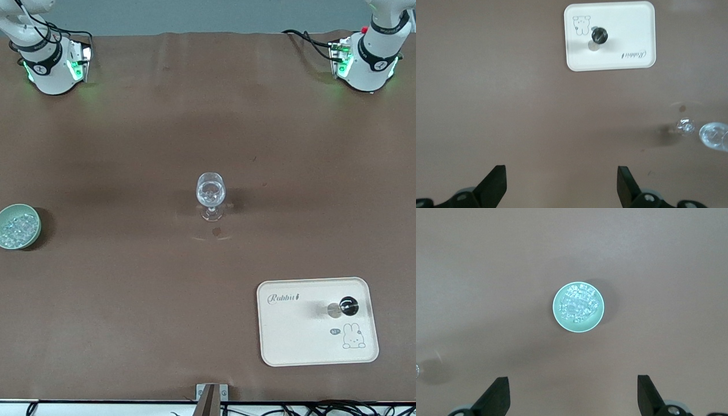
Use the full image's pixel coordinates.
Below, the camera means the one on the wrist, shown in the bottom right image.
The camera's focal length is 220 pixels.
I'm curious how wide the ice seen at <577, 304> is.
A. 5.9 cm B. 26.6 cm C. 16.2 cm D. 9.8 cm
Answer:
D
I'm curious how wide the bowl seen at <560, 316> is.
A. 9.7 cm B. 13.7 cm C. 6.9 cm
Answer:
B
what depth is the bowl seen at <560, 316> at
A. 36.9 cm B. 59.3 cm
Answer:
B
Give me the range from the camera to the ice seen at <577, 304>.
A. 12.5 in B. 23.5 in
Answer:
B
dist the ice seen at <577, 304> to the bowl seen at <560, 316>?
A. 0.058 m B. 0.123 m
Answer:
A
